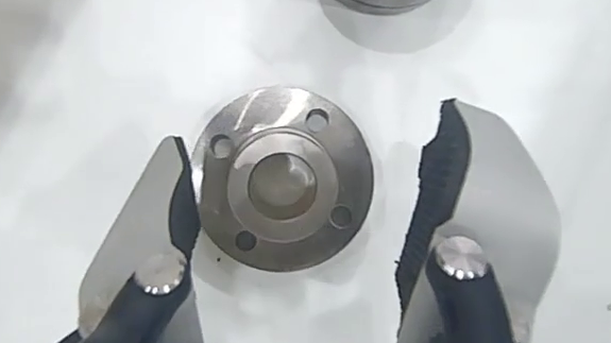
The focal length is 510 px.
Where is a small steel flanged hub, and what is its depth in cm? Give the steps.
Pixel: (286, 165)
Opposite edges: (274, 86), (295, 268)
Size in the image = sqrt((295 - 274)**2 + (268 - 86)**2) = 183 px
Real size ~ 5.1 cm
Depth = focal length * real size / size in the image = 510 * 5.1 / 183 = 14.2 cm
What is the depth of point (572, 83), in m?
0.159
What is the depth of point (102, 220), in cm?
16.0
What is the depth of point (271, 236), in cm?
14.2
